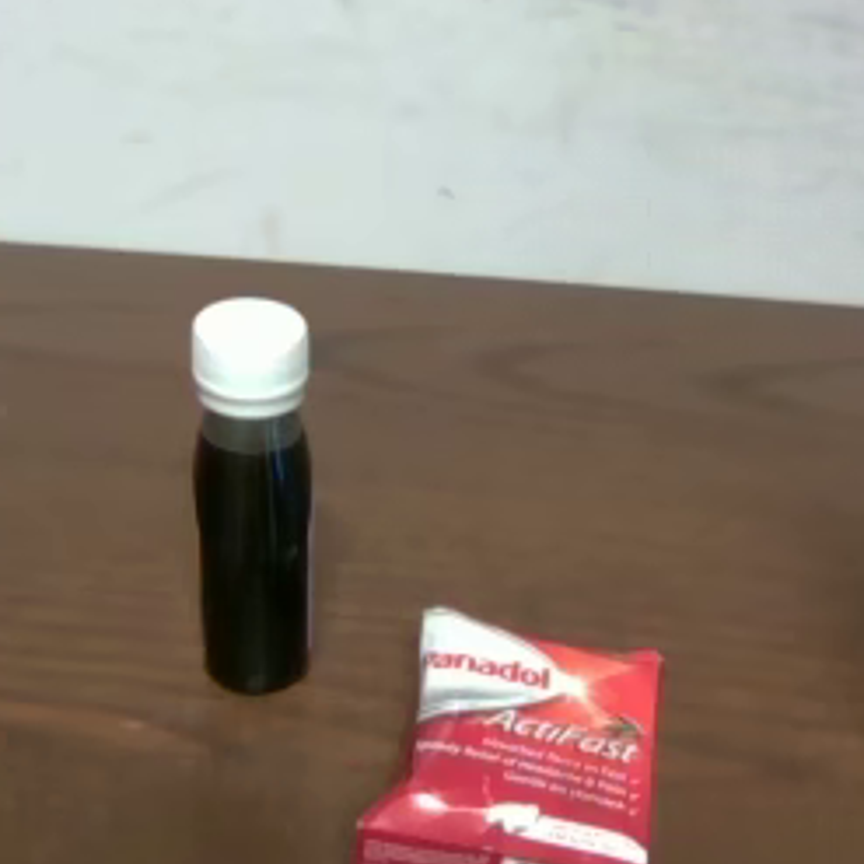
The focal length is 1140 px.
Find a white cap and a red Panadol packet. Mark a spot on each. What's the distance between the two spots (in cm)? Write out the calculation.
White cap: pixel (250, 334), depth ≈ 28.4 cm
Red Panadol packet: pixel (505, 841), depth ≈ 26.6 cm
Gap in the image plane ≈ 13.8 cm
Depth gap = 28.4 − 26.6 = 1.8 cm
Total distance = √(gap in the image plane² + depth gap²) = √(13.8² + 1.8²) = 13.9 cm
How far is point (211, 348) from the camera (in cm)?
28.3
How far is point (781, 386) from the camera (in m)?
0.537
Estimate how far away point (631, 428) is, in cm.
49.3
